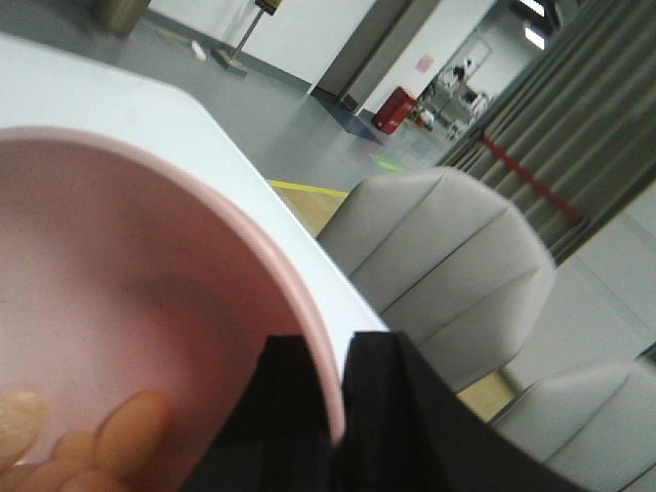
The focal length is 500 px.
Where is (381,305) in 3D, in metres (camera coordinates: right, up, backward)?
(0.102, -0.146, -1.034)

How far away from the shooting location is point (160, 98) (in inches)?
29.71

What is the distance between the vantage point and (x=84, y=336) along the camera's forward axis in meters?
0.157

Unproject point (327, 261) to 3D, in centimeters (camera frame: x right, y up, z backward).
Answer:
(-0.7, -3.8, -71.1)

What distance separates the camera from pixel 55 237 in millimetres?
137

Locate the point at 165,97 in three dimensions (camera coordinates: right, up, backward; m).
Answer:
(-0.254, 0.209, -0.768)

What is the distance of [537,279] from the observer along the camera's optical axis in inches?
36.44

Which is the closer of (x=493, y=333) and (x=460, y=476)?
(x=460, y=476)

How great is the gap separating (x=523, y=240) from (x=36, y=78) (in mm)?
829

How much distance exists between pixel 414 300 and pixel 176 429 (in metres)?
0.891

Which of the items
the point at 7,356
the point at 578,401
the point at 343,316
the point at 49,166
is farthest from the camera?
the point at 578,401

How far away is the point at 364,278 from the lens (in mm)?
1033

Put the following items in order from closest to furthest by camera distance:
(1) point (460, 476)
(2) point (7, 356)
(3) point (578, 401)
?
(1) point (460, 476), (2) point (7, 356), (3) point (578, 401)

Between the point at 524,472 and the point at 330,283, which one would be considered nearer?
the point at 524,472

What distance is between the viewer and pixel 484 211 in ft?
3.249

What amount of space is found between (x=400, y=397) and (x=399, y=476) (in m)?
0.018

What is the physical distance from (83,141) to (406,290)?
0.940 m

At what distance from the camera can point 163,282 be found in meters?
0.151

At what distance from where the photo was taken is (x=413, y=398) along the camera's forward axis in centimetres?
8.8

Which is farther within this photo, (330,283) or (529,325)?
(529,325)

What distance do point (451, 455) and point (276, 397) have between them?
3.5 centimetres

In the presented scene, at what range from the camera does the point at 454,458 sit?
2.79 inches

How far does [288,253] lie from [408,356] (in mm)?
558
